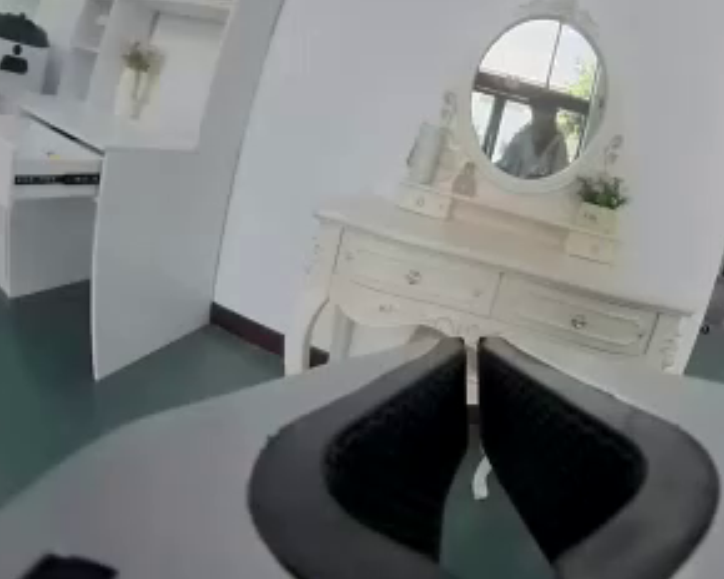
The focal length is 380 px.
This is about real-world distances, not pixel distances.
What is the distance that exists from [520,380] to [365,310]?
0.87 m

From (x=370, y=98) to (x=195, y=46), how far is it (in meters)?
0.84

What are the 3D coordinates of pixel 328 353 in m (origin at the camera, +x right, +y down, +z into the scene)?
(-0.130, 0.245, 1.557)

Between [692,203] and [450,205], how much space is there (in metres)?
0.86

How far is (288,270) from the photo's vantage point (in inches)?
60.17

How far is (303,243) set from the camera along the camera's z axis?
1.47 m

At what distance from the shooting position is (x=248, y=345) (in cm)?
166.7

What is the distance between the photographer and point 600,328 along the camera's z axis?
79.8 centimetres

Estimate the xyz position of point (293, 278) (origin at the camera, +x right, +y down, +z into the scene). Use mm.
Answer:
(-263, -39, 1531)

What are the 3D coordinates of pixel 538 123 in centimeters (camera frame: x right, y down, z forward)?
(56.0, -52.0, 104.1)

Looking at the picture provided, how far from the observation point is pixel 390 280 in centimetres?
92.1

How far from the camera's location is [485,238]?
3.342 ft

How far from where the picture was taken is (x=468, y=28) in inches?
39.94

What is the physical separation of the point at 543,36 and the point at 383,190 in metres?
0.78

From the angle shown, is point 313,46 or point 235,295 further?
point 235,295

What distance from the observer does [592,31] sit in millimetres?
843

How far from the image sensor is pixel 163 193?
1.20 meters

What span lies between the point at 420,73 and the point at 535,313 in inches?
34.35

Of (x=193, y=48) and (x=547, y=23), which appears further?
(x=193, y=48)

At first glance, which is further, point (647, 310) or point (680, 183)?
point (680, 183)

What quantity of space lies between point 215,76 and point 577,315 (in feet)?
4.29
